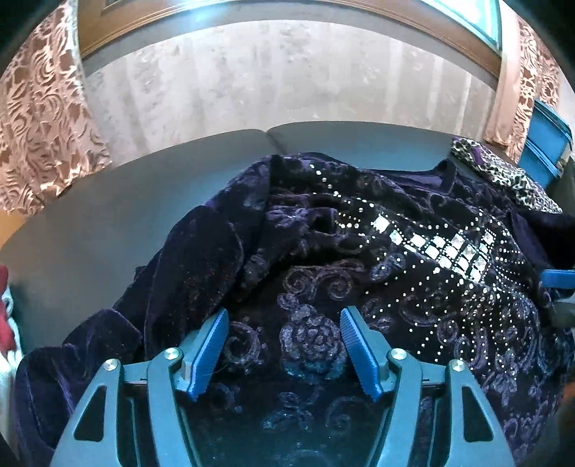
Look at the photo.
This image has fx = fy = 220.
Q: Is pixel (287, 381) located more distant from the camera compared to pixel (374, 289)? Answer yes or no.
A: no
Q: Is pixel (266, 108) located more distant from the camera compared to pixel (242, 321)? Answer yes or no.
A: yes
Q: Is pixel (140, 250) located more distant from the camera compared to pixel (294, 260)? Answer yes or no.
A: yes
